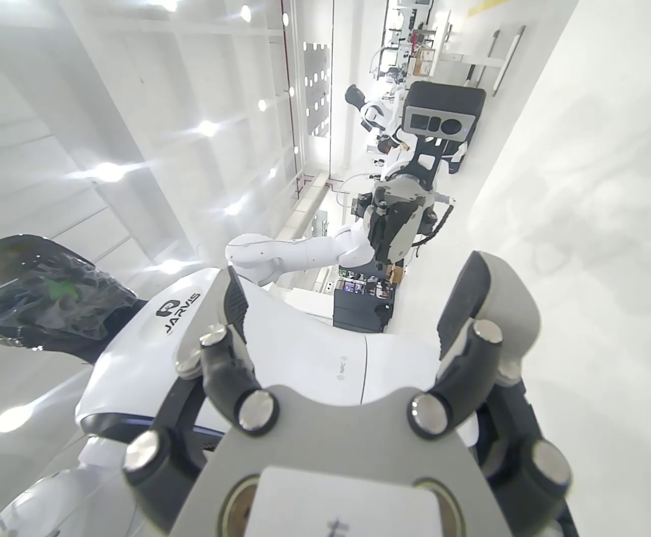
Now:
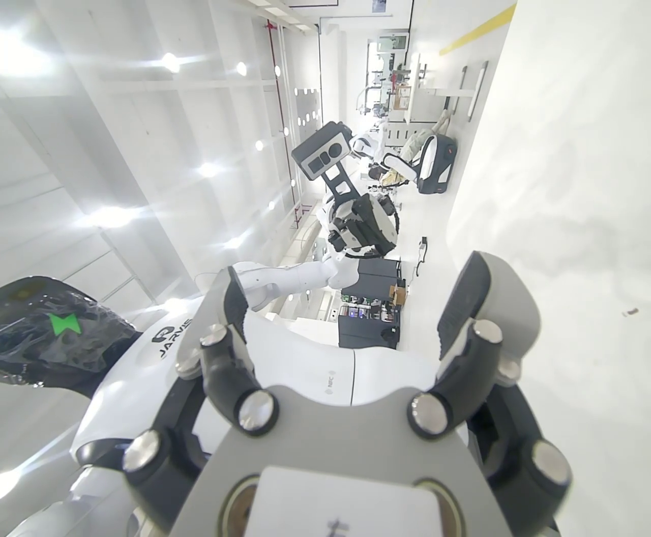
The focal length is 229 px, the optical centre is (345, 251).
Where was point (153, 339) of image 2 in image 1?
[158, 313]
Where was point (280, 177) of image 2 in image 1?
[283, 143]
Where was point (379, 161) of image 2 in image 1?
[391, 134]
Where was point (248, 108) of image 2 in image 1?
[251, 60]
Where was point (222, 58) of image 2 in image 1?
[224, 0]
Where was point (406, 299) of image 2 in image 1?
[402, 278]
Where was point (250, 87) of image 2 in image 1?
[255, 36]
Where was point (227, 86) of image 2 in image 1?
[229, 33]
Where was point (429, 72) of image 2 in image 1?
[454, 35]
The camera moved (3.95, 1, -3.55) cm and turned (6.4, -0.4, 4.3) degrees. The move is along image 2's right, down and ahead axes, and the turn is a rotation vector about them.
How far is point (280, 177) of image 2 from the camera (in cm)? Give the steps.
Match in image 1: (283, 143)
Lens distortion: small
With the camera's turn undone = (283, 143) rotated by (-6.4, 0.4, -4.3) degrees = (281, 178)
Parallax in x = 281 − 280 = 1 px, too small to triangulate
Depth ≈ 672.0 cm
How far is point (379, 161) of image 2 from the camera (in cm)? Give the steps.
Match in image 1: (391, 134)
Lens distortion: small
With the camera's turn undone = (391, 134) rotated by (-6.4, 0.4, -4.3) degrees = (383, 162)
Parallax in x = 383 − 379 = 4 px, too small to triangulate
Depth ≈ 287.6 cm
